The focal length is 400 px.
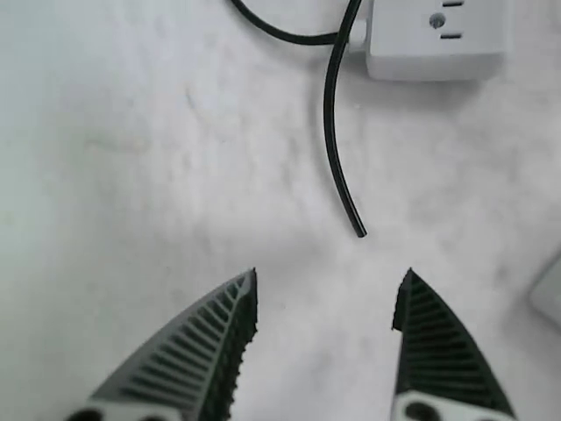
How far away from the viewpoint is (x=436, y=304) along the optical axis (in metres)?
0.11

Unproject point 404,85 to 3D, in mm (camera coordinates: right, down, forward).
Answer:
(47, -43, 143)

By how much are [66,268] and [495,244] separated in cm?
16.6

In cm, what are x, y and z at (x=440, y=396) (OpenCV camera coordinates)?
(3.4, 3.9, 8.2)

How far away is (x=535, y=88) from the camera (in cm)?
13.5

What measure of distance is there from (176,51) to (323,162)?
0.242 ft

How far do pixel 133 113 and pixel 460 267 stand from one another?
0.14m

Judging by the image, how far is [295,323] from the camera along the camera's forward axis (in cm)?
14.9

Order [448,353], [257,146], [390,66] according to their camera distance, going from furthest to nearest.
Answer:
[257,146] > [390,66] > [448,353]

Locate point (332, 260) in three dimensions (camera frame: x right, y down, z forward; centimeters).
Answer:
(2.2, 2.0, 14.7)

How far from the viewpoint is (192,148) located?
0.16 meters

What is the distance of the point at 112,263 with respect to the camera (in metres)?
0.16

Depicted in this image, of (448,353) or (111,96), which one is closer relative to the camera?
(448,353)

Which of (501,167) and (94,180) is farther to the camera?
(94,180)

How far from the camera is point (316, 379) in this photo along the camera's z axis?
0.15 meters

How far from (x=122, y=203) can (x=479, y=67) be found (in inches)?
5.44

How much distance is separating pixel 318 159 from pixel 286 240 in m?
0.03

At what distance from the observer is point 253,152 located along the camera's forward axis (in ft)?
0.50

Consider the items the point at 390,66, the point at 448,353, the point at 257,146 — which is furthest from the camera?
the point at 257,146

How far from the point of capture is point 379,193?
0.474 feet

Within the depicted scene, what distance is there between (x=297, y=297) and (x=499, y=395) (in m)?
0.08

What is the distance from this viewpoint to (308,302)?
0.488 feet
